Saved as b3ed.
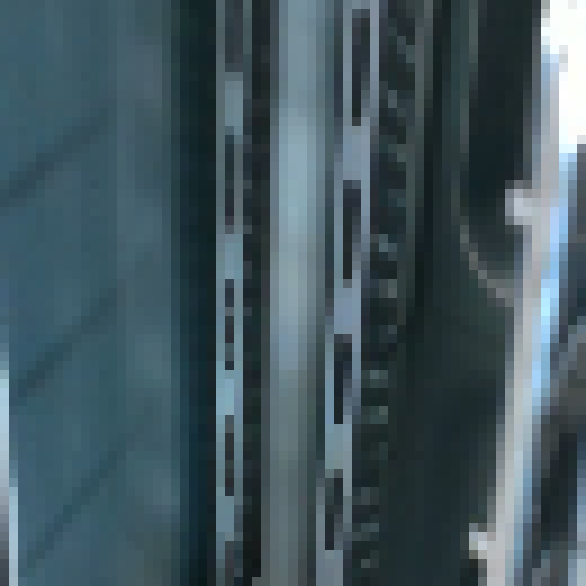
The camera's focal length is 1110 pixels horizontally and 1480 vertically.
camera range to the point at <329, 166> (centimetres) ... 22.0
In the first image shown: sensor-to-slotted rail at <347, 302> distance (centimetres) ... 22.4
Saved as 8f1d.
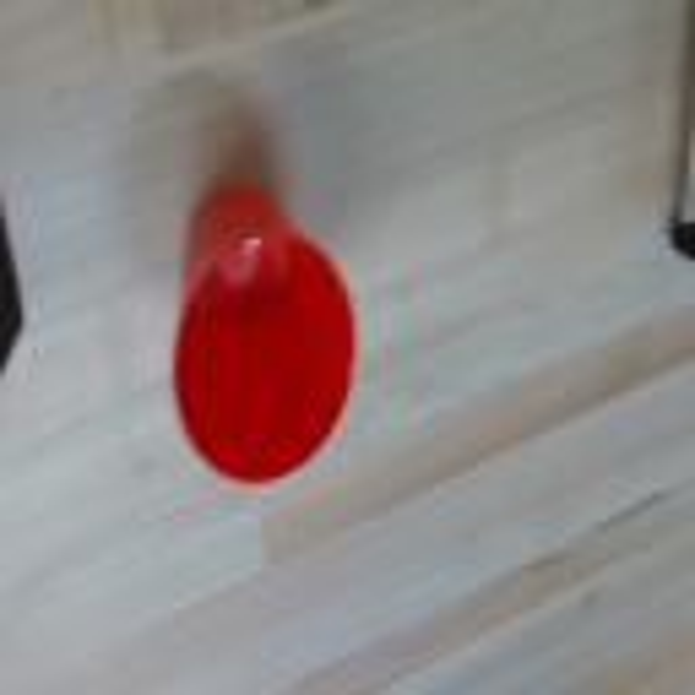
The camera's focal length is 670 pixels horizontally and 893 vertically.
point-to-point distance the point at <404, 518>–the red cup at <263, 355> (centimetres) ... 14.1
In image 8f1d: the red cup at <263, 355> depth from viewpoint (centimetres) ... 32.0
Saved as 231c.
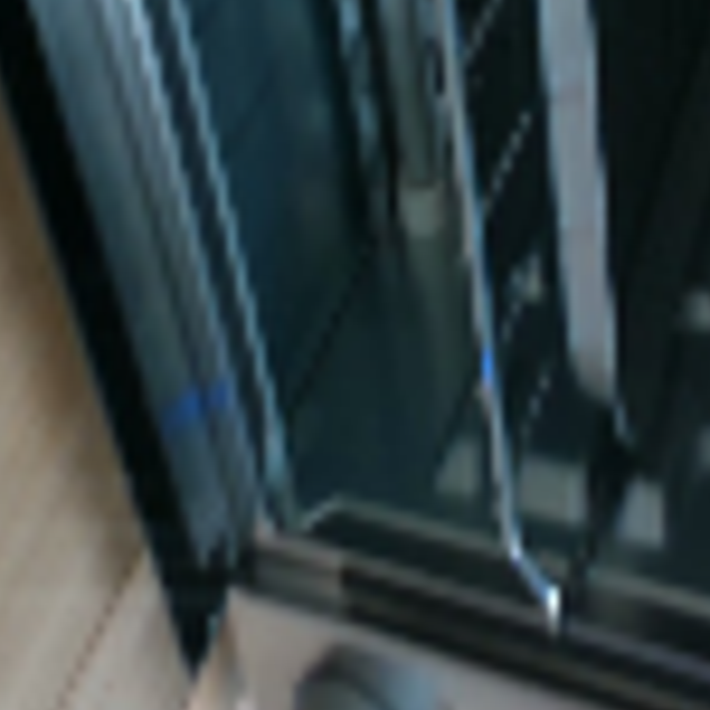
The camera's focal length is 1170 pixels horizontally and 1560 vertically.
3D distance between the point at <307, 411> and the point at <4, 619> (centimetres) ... 9.0
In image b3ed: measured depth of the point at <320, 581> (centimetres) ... 23.5
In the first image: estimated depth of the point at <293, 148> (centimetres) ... 22.0
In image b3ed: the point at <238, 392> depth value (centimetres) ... 23.1
